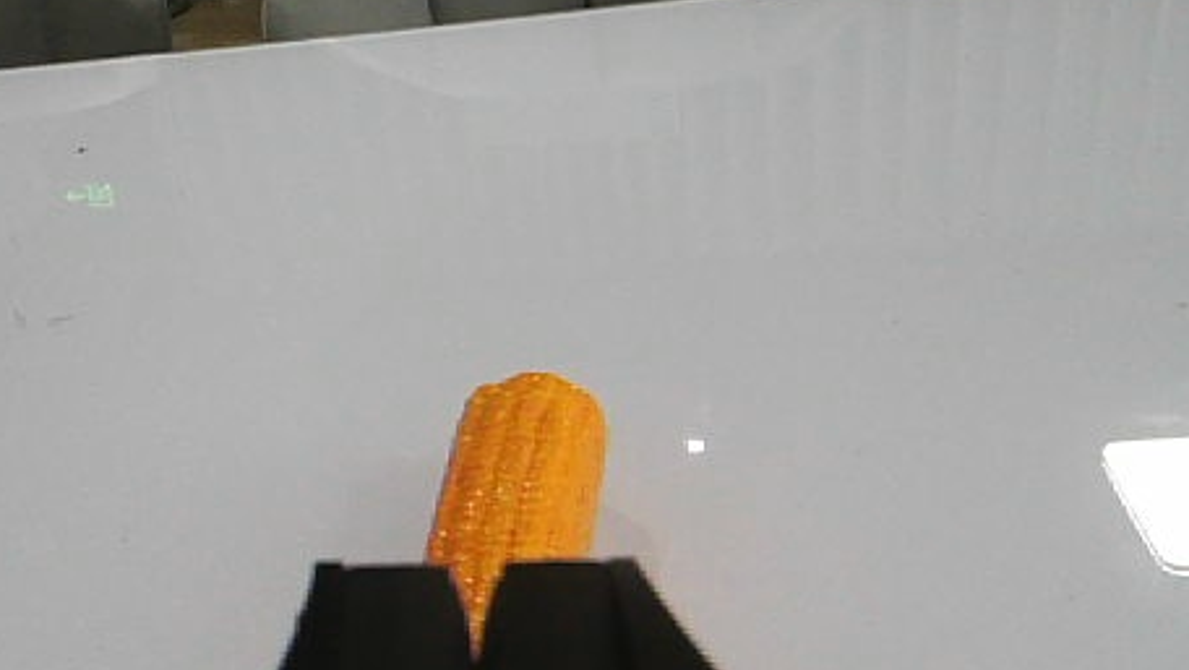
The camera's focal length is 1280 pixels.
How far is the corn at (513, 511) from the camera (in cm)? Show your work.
Actual span ≈ 4.5 cm
Edge pixels: (441, 495), (596, 531)
Apparent span = √((596 − 441)² + (531 − 495)²) = 159 px
Depth = focal length × actual span / apparent span = 1280 × 4.5 / 159 = 36.2 cm
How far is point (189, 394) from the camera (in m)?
0.49
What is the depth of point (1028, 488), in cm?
38.4
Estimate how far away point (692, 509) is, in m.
0.40
